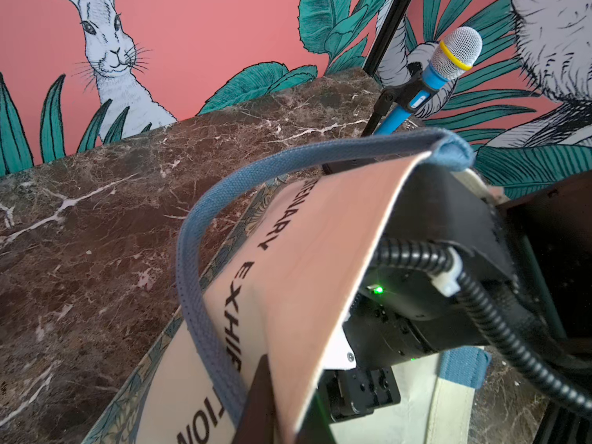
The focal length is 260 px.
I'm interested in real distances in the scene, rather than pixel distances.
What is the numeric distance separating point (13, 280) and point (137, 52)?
0.332 metres

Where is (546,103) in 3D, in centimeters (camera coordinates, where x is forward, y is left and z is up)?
(56.3, -51.0, 22.7)

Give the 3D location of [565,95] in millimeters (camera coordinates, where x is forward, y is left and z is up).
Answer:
(537, -523, 231)

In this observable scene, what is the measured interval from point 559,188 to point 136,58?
0.492m

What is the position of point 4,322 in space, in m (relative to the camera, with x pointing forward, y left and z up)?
(0.286, 0.336, -0.109)

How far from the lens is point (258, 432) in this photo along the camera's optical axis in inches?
2.46

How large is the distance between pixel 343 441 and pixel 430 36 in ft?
2.597

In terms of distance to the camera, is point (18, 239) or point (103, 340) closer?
point (103, 340)

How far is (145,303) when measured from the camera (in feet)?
1.094

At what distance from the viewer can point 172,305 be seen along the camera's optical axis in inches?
13.39

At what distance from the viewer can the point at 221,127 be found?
0.517 m

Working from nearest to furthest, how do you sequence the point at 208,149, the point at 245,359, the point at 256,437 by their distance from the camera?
the point at 256,437, the point at 245,359, the point at 208,149

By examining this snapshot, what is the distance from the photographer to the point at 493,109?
0.631 metres

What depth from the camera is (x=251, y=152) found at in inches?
19.82

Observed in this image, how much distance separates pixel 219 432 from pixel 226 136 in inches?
19.22

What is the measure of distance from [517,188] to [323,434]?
814 millimetres

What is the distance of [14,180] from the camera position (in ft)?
1.196

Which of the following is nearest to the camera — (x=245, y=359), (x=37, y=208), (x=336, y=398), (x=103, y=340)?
(x=245, y=359)

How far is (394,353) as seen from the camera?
0.567 feet

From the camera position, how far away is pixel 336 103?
2.130 ft

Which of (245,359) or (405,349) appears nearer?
(245,359)

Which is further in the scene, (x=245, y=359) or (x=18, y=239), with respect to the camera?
(x=18, y=239)

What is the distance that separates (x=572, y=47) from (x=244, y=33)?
597 millimetres
